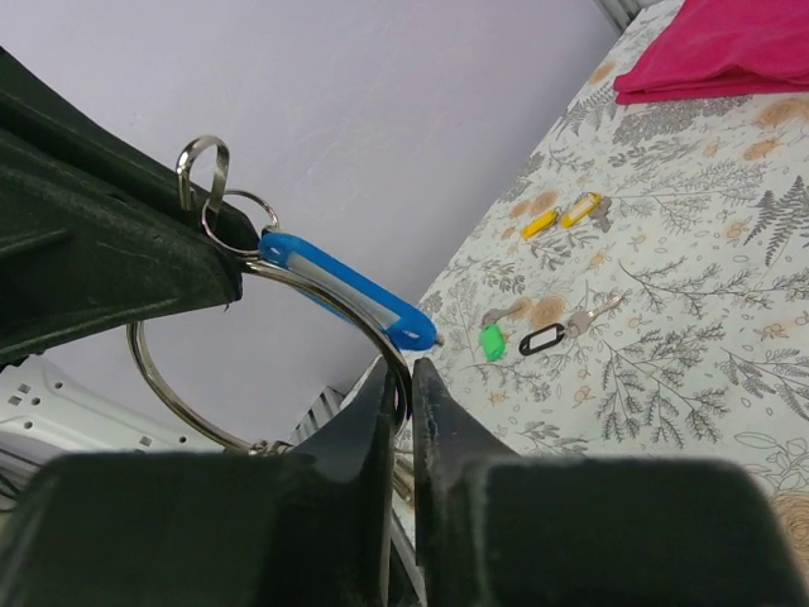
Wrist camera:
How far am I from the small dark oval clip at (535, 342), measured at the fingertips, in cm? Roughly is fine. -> Distance is 32 centimeters.
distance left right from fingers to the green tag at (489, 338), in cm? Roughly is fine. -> 8 centimeters right, approximately.
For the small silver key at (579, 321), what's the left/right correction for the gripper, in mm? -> 145 millimeters right, more or less.
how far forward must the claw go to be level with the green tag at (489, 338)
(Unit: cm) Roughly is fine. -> About 22 centimeters.
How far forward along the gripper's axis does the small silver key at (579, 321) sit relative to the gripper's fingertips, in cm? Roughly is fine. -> Roughly 18 centimeters ahead of the tips.
